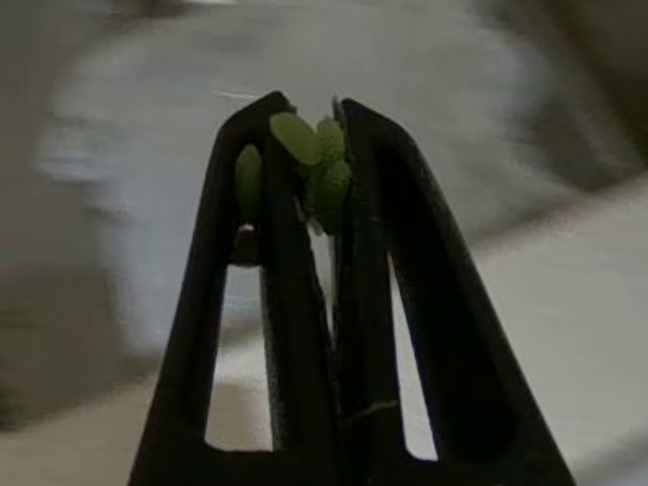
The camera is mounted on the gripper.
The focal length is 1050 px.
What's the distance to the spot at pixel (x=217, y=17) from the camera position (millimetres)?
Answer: 745
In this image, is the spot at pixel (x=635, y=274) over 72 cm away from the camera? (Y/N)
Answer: N
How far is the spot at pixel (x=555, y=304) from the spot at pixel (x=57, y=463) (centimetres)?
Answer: 22.4
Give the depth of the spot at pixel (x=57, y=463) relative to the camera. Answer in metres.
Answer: 0.405
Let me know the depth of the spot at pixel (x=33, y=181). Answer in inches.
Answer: 26.5
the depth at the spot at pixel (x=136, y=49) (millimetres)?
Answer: 723
